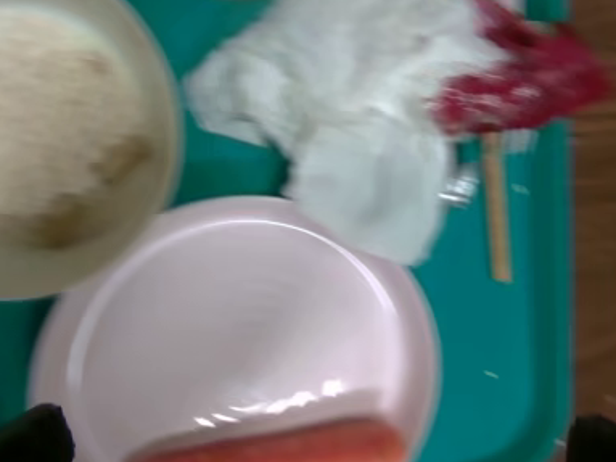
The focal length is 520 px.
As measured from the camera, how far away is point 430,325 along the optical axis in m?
0.261

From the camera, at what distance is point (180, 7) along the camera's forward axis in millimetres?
221

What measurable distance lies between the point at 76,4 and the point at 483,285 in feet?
0.745

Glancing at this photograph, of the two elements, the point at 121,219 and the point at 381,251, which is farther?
the point at 381,251

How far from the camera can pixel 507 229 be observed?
0.901ft

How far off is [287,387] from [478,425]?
11.9 centimetres

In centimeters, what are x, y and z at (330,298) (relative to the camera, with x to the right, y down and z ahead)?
(1.1, 3.4, 25.8)

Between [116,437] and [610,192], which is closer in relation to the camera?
[116,437]

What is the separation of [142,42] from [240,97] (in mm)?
41

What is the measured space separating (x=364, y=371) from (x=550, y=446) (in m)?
0.130

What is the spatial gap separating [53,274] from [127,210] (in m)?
0.037

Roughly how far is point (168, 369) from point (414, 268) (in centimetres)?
13.1

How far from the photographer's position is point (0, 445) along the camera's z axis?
76 millimetres

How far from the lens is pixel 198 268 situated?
0.237 m

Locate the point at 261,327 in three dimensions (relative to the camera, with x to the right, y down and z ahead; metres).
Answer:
(-0.022, 0.047, 0.253)

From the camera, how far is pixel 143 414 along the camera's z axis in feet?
0.813

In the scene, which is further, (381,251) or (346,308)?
(346,308)

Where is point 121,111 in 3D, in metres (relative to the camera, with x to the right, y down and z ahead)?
(-0.075, -0.048, 0.215)

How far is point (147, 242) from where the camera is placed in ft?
0.740

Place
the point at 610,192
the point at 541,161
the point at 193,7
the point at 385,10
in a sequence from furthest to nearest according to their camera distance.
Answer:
the point at 610,192 → the point at 541,161 → the point at 193,7 → the point at 385,10

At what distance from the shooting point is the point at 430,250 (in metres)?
0.268

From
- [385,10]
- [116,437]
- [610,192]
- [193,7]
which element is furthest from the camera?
[610,192]

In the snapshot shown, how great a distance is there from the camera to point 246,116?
214 millimetres
